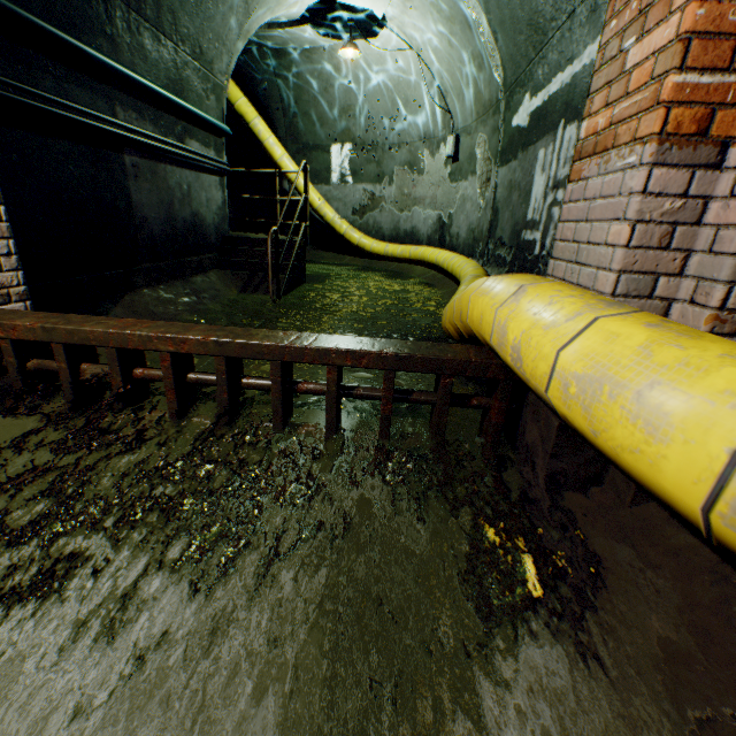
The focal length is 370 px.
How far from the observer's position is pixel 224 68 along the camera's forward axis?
5.66 metres

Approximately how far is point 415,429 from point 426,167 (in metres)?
8.44

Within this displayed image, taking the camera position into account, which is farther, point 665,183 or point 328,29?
point 328,29

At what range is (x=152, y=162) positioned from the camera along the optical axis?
14.6 ft

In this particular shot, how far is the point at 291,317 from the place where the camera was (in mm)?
5336

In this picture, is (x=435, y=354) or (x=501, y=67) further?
(x=501, y=67)

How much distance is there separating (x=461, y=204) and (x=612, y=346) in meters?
7.74

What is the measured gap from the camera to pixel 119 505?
1.79 metres

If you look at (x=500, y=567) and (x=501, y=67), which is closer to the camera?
(x=500, y=567)

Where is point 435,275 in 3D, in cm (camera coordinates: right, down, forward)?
(150, -207, 823)

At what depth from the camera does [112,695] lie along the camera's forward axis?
1095 millimetres

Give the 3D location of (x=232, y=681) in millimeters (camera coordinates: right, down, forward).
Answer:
(-419, 971, 1141)

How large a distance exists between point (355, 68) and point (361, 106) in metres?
0.86

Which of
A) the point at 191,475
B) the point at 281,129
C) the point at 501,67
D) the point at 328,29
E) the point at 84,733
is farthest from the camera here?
the point at 281,129

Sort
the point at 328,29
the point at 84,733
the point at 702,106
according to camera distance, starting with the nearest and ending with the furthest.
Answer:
the point at 84,733, the point at 702,106, the point at 328,29

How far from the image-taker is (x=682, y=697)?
3.21 ft

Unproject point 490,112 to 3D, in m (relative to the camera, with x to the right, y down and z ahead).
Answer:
(2.06, -4.30, 6.18)

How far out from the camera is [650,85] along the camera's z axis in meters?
1.33

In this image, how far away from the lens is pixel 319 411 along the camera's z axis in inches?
110

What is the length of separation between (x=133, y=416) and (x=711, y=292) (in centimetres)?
281

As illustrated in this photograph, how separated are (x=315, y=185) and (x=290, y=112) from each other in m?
1.81

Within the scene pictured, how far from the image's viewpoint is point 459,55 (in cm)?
640

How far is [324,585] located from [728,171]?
2.13 meters
